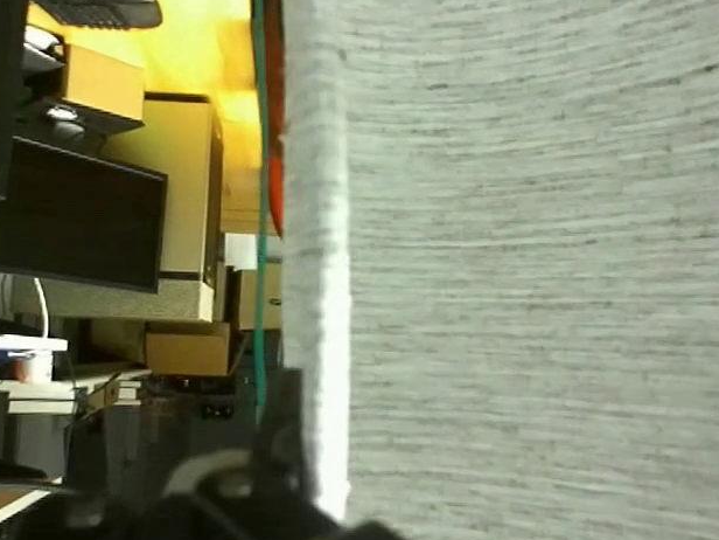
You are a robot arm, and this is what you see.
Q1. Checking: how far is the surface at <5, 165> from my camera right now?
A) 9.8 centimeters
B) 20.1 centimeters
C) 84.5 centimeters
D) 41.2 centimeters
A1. C

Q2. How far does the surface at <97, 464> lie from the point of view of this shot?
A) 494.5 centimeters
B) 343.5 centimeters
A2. B

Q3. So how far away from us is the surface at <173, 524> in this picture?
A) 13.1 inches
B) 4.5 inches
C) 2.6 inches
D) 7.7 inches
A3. B

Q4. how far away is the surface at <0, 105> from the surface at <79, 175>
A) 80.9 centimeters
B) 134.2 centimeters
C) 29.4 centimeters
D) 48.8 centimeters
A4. B

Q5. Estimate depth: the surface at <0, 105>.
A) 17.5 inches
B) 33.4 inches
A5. B

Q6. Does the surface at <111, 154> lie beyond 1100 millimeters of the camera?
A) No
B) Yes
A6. B

